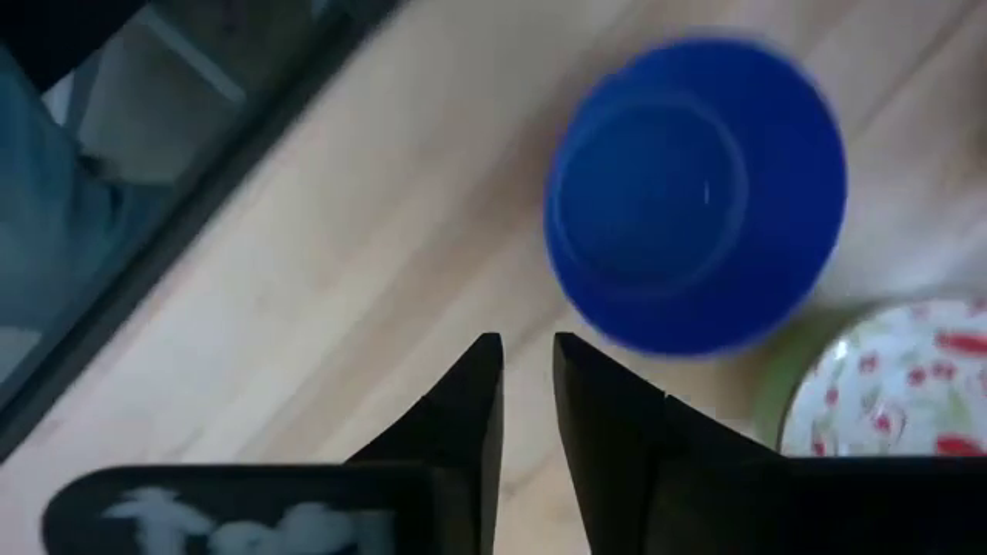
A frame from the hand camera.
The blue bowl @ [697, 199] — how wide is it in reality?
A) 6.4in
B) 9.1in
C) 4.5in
C
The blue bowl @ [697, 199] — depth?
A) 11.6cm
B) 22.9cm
B
